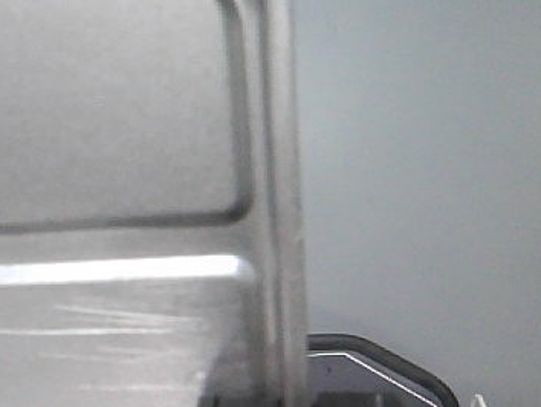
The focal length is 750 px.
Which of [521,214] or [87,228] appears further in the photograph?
[521,214]

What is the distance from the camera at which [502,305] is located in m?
0.954

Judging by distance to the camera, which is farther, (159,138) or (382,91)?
(382,91)

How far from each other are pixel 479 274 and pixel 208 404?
895 mm

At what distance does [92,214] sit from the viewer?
0.126m

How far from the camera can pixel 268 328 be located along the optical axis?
5.14 inches

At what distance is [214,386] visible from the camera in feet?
0.446

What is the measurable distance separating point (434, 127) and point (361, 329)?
0.913 feet

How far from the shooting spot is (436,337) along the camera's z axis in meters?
0.950

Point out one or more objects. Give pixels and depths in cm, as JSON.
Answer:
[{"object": "tray", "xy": [29, 176], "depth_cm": 12.4}]

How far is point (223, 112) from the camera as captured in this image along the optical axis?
124 mm

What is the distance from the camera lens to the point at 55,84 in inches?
4.80

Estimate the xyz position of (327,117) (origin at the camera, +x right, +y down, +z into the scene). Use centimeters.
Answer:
(7.5, -11.2, 98.9)

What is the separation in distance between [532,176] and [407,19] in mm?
261

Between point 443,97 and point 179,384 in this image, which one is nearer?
point 179,384

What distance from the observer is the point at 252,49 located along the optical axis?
12.1 cm

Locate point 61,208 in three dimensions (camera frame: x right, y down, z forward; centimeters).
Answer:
(-3.4, 0.1, 12.6)

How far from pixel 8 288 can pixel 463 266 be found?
0.888m
